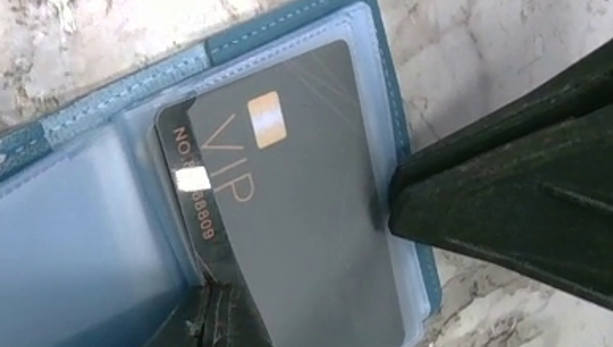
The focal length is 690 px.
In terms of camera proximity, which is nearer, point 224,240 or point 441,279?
point 224,240

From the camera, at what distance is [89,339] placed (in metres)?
0.125

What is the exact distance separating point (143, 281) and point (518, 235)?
0.093 metres

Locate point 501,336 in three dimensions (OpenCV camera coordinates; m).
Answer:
(0.070, 0.059, 0.251)

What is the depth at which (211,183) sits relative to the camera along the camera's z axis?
0.144m

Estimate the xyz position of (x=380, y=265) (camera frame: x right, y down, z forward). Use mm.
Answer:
(20, 25, 188)

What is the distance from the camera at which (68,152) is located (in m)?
0.122

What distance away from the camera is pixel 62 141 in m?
0.124

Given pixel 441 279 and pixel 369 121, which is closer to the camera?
pixel 369 121

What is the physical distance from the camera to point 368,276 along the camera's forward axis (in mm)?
183

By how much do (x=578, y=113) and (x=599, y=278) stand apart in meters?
0.041

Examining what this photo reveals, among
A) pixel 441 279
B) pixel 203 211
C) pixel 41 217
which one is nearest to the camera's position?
pixel 41 217

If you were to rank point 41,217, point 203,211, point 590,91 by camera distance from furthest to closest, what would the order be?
point 590,91 > point 203,211 > point 41,217

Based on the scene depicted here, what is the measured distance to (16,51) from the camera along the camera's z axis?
123 mm

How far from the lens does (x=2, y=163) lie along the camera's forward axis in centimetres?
11.7

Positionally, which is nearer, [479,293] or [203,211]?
[203,211]

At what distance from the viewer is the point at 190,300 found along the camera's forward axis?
0.128 metres

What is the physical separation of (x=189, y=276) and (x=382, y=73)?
78mm

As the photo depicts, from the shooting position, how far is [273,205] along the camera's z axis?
0.157 meters

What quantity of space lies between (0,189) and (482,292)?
0.174 metres

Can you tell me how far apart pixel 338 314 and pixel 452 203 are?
40mm

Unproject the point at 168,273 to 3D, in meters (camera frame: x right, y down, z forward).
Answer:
(-0.028, 0.021, 0.138)
